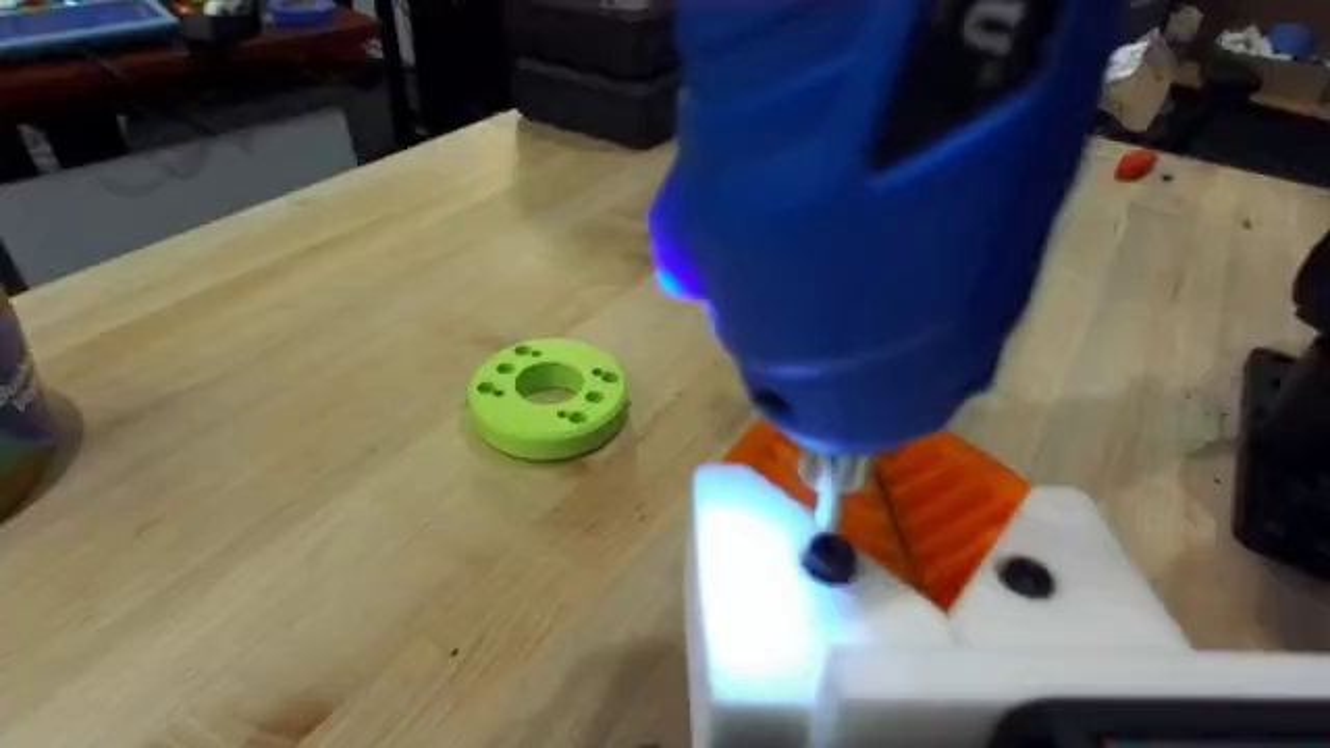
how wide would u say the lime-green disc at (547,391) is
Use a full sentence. Edge to edge, the lime-green disc at (547,391) spans 8.6 centimetres.
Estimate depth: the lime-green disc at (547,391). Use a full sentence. The lime-green disc at (547,391) has a depth from the camera of 44.4 centimetres.
